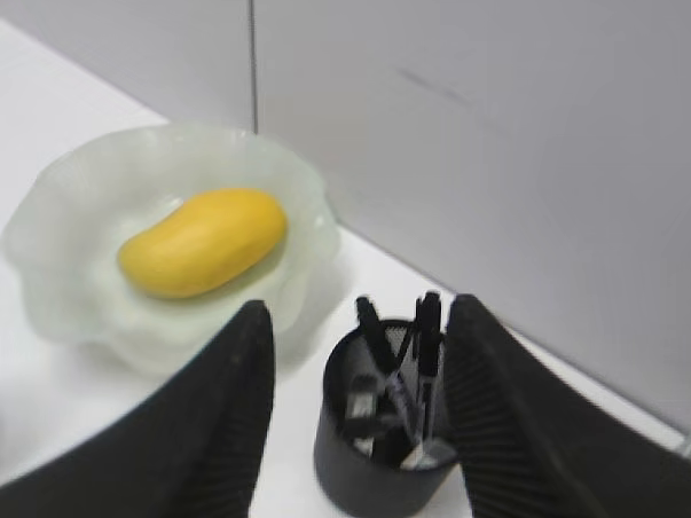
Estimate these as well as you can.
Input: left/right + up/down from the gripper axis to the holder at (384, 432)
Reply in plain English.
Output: It's 1.1 cm to the right and 12.0 cm down in the gripper's frame.
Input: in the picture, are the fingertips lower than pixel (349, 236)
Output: Yes.
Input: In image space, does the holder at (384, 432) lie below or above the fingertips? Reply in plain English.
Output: In the photo, the holder at (384, 432) is below the fingertips.
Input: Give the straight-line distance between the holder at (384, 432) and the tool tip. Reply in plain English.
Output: 15.2 cm.
